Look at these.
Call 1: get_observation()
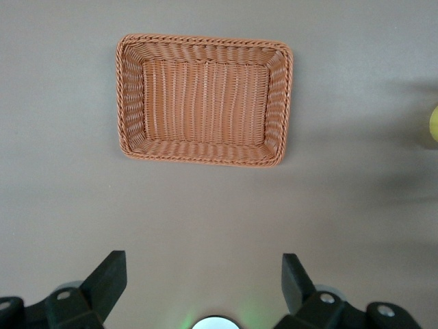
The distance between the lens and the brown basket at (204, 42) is 505 mm.
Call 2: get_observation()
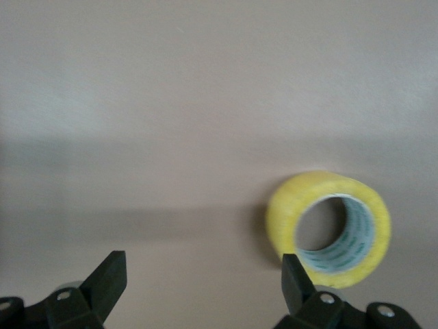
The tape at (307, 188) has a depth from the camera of 238 mm.
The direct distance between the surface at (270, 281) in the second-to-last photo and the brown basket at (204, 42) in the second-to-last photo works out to 587 mm.
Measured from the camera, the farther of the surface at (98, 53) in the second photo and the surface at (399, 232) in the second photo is the surface at (399, 232) in the second photo.
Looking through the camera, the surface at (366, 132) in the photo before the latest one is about 594 mm away.
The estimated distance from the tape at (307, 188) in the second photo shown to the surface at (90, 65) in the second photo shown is 241 mm.
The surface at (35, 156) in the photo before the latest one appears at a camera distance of 635 mm.
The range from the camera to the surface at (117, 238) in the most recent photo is 287 mm.
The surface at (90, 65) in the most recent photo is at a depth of 261 mm.
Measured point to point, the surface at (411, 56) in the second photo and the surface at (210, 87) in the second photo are 215 mm apart.
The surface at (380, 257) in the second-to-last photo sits 659 mm from the camera.
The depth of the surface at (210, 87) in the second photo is 270 mm.
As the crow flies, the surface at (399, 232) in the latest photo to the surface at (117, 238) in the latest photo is 321 mm.
